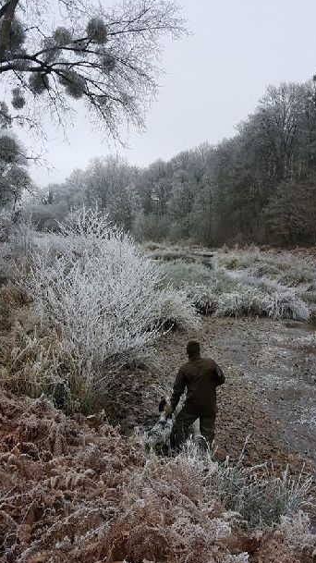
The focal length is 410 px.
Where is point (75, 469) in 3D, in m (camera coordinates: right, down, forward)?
(-0.46, 1.05, 2.27)

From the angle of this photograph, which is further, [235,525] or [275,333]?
[275,333]

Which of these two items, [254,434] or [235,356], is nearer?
[254,434]

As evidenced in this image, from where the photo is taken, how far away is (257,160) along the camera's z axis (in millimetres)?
33410

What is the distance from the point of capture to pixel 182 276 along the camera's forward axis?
13383 mm

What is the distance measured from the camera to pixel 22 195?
9602 millimetres

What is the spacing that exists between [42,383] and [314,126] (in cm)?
3394

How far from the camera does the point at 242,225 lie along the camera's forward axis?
1256 inches

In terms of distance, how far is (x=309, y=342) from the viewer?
9.44m

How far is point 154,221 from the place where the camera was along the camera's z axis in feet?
132

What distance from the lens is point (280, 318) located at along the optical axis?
12.0 m

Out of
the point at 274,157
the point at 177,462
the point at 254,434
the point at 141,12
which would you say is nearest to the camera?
the point at 177,462

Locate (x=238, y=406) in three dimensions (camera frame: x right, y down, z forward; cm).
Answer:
(116, 178, 580)

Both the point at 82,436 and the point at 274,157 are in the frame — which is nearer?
the point at 82,436

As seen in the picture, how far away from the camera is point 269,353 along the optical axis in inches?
328

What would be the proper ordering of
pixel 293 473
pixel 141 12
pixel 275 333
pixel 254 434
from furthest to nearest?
pixel 275 333, pixel 141 12, pixel 254 434, pixel 293 473

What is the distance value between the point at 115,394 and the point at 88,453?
2882mm

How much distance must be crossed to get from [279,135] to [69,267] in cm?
3041

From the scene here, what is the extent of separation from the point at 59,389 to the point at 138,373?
8.74 feet

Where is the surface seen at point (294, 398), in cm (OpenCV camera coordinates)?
(208, 179, 620)

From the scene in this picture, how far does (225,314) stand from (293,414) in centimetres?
653

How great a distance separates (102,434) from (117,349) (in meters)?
1.72

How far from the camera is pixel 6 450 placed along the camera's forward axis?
2.46 metres
